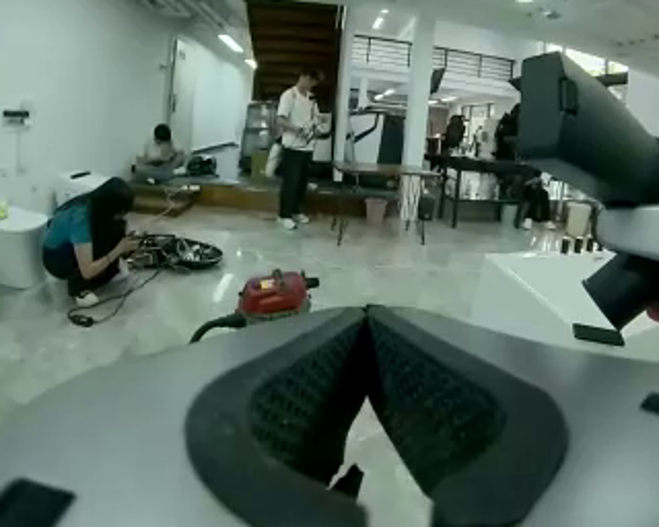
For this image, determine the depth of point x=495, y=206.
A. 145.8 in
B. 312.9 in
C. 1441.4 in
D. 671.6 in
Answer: A.
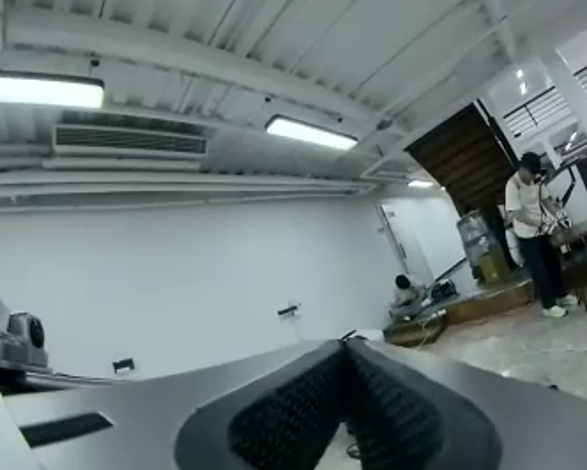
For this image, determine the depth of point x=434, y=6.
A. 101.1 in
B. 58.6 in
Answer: B.
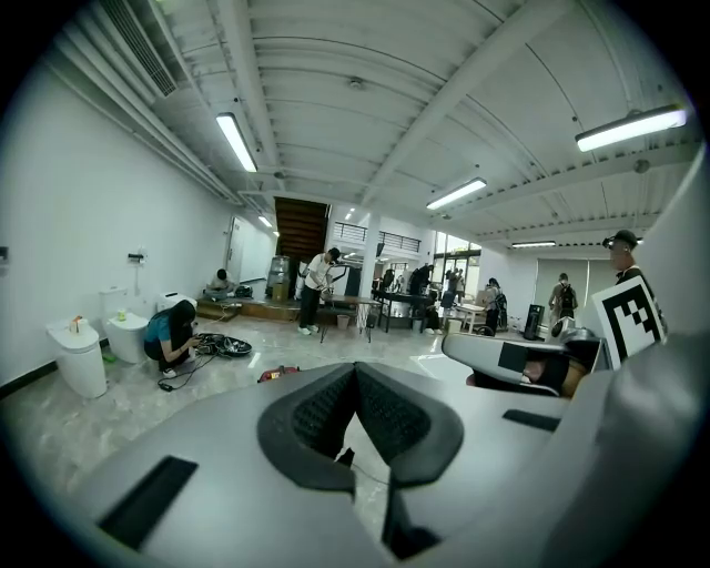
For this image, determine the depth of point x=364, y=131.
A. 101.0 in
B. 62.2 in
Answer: B.
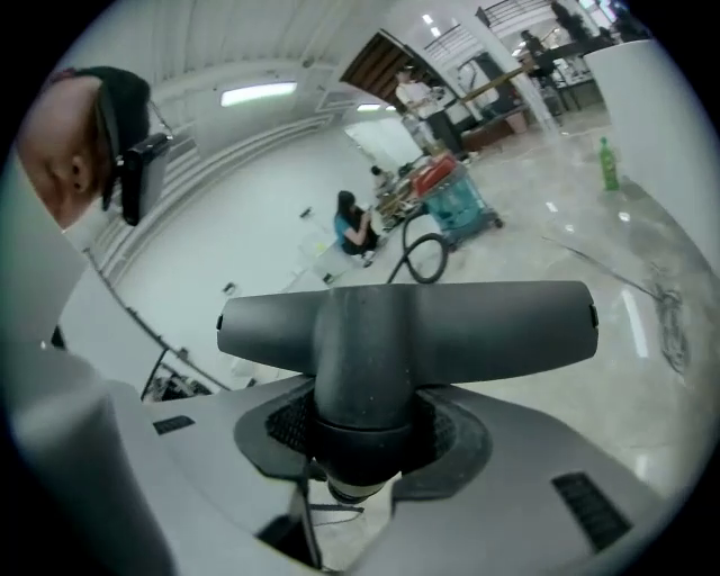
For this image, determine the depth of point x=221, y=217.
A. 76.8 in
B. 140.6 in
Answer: A.
